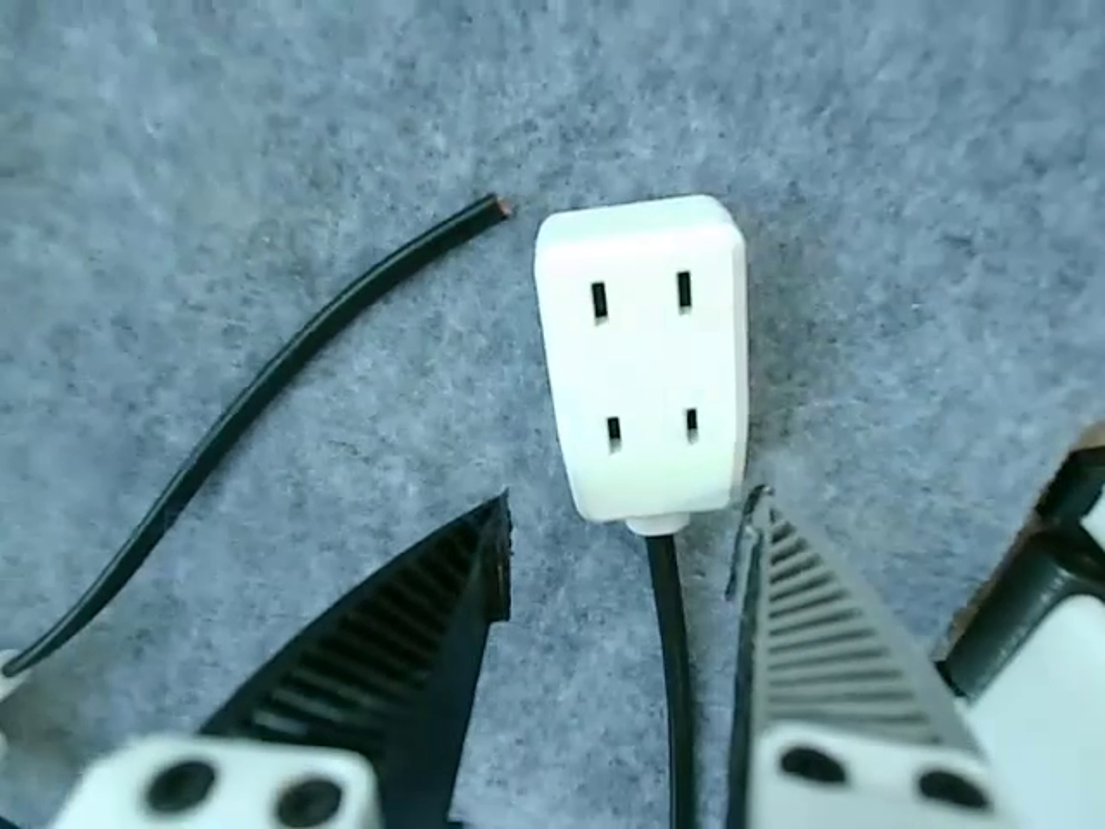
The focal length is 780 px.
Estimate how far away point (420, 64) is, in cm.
11.6
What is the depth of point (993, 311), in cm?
12.4
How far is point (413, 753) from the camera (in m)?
0.08
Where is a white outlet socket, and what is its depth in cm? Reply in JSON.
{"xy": [643, 354], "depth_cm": 11.2}
